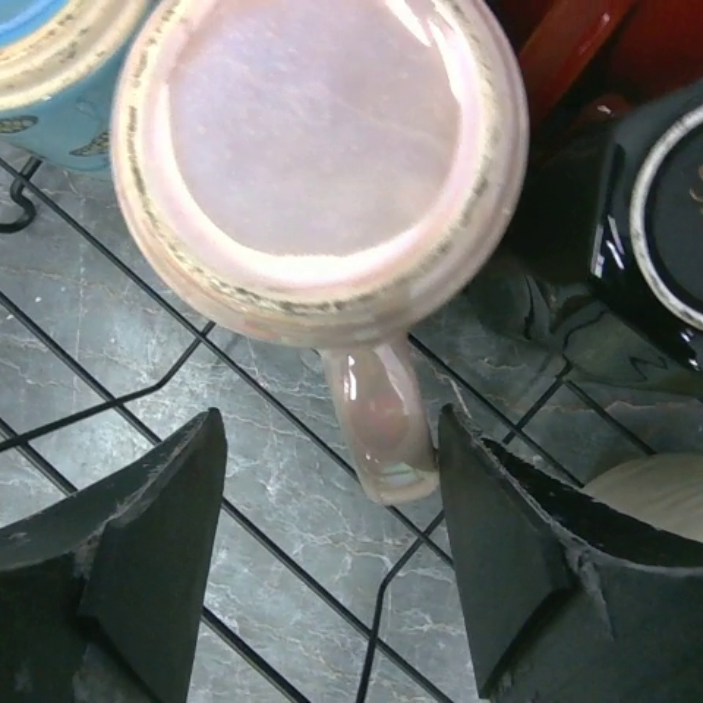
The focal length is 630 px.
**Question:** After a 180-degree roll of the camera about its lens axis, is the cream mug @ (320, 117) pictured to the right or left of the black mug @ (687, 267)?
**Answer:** right

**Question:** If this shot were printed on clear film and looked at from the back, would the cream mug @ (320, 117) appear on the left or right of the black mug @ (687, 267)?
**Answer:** right

